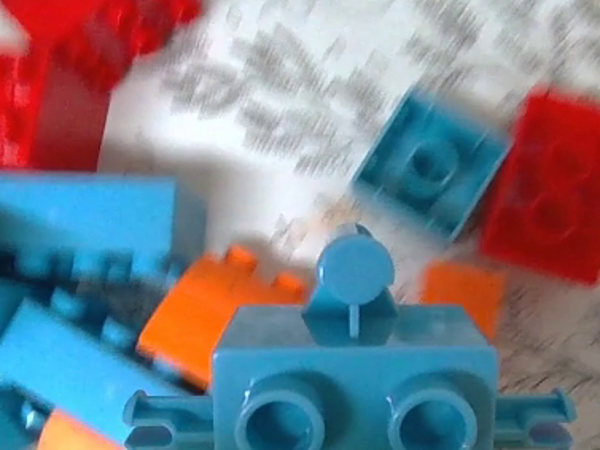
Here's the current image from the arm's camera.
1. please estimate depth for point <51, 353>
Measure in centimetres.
16 centimetres
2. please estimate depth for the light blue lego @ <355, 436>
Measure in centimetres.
7 centimetres
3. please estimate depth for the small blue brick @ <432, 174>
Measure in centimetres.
17 centimetres
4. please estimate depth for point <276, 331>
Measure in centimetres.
7 centimetres
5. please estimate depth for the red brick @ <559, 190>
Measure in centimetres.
16 centimetres
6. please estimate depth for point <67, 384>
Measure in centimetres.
15 centimetres
